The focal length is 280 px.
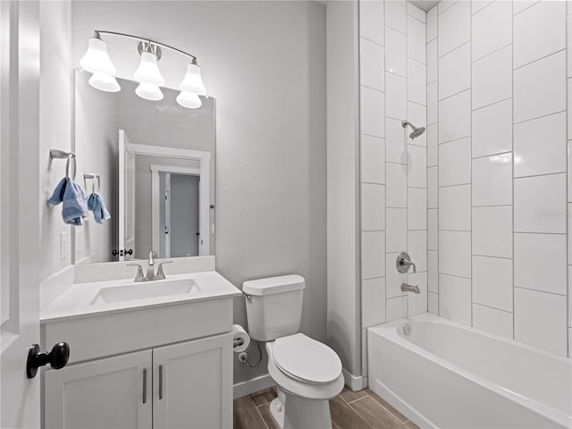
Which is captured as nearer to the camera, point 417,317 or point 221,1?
point 221,1

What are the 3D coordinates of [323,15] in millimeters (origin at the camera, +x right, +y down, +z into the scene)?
(285, -1493, 2088)

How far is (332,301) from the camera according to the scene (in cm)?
203

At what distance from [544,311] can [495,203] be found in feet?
2.10

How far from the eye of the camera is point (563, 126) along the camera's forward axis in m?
1.43

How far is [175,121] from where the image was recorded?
1616mm

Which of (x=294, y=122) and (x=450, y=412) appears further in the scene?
(x=294, y=122)

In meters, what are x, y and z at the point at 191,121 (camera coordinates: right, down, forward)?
(-0.56, -0.55, 1.65)

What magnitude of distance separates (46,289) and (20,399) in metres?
0.69

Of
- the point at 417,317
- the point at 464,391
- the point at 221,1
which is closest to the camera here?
the point at 464,391

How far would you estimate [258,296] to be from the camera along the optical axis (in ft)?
5.40

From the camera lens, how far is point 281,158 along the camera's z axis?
6.32 feet

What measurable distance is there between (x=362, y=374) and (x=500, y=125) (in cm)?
180

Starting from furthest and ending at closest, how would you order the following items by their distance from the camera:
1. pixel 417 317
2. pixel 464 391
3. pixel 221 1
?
pixel 417 317
pixel 221 1
pixel 464 391

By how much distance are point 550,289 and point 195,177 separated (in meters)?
2.06

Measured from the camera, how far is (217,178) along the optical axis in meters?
1.72

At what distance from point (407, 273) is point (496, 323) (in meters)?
0.58

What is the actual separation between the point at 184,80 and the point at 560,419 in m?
2.27

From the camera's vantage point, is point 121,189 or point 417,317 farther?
point 417,317

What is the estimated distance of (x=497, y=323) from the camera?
172cm

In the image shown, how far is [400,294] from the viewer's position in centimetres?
201

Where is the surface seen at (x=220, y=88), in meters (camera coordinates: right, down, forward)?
(-0.41, -0.78, 1.72)

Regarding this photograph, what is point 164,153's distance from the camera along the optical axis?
1.60 metres
